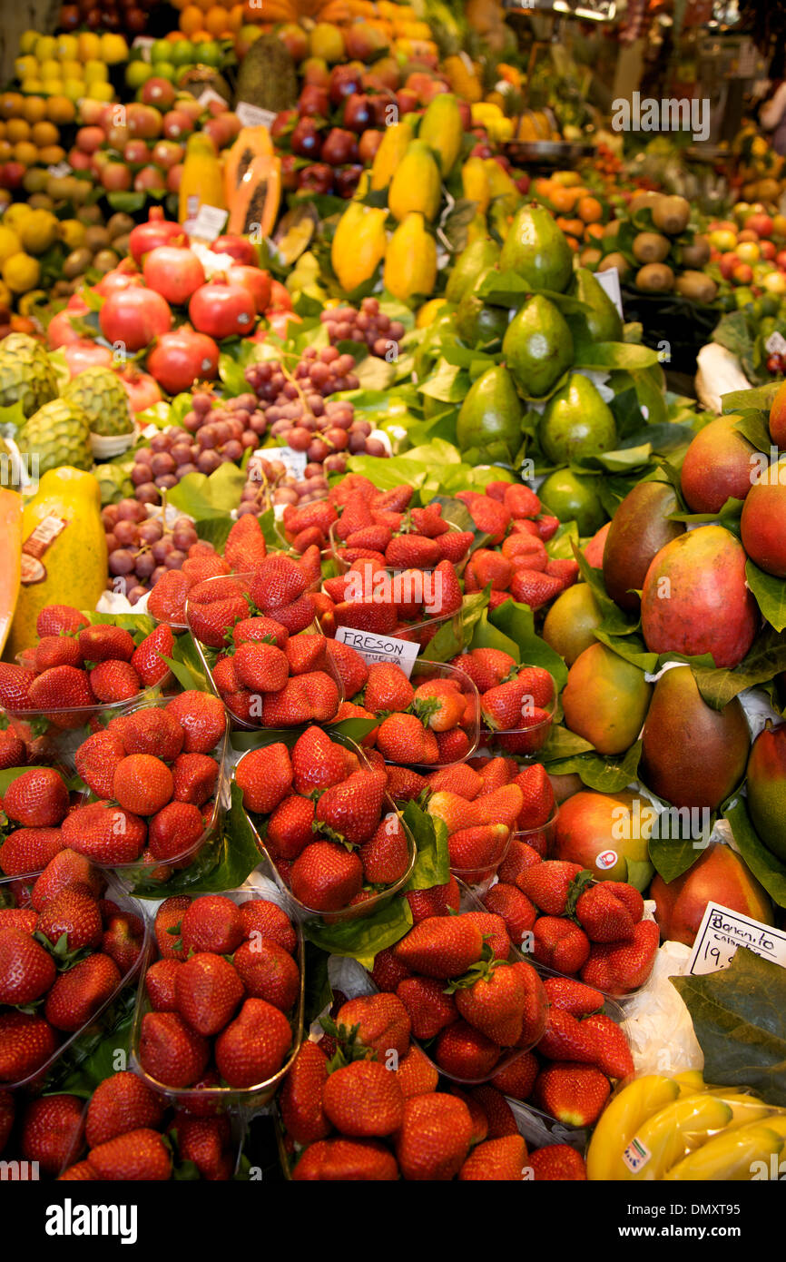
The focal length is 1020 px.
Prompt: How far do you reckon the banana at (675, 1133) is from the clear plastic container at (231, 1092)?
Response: 29.4 centimeters.

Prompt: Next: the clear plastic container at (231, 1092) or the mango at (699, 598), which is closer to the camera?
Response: The clear plastic container.

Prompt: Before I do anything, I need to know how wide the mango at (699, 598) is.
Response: 9.8 centimeters.

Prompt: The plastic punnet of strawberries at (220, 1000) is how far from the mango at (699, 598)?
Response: 52.3 centimeters.

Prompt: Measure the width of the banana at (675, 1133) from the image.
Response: 2.9 centimeters.

